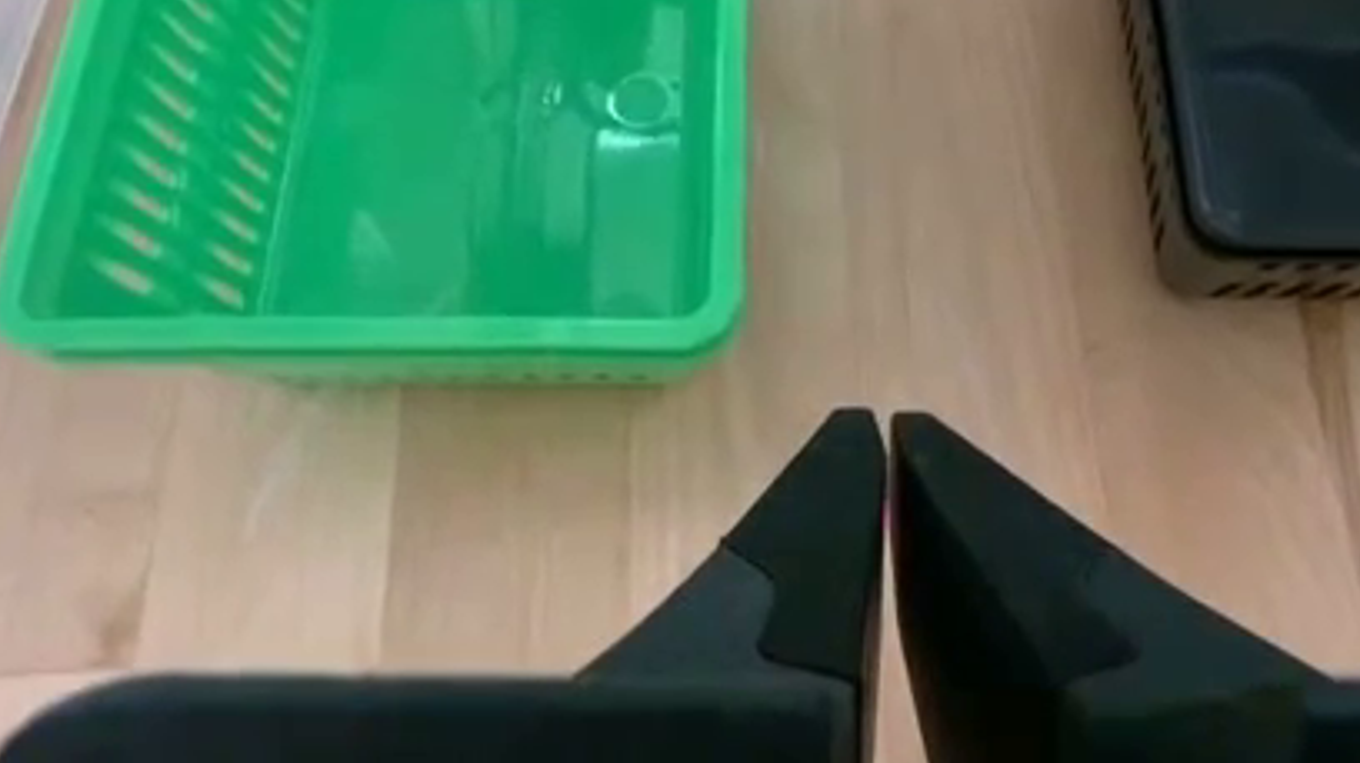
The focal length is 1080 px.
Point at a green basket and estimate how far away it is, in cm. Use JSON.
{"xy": [391, 44], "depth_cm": 25.2}
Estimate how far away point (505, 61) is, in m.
0.250
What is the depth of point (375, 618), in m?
0.205
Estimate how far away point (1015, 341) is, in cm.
22.4
